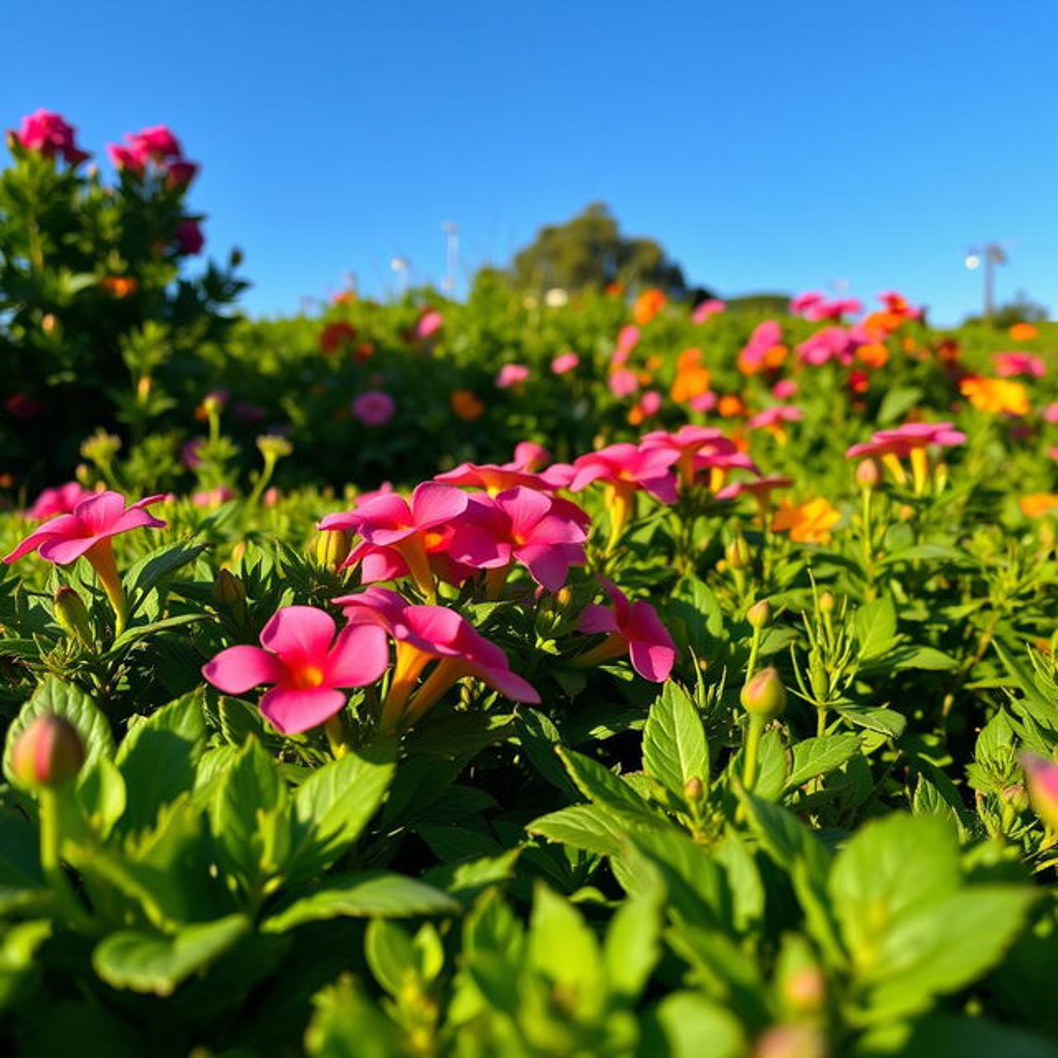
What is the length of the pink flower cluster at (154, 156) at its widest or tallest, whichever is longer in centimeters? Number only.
9.5
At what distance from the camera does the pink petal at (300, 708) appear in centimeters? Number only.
28.8
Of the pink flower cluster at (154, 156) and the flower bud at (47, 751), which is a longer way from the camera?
pink flower cluster
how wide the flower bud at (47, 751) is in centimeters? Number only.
1.5
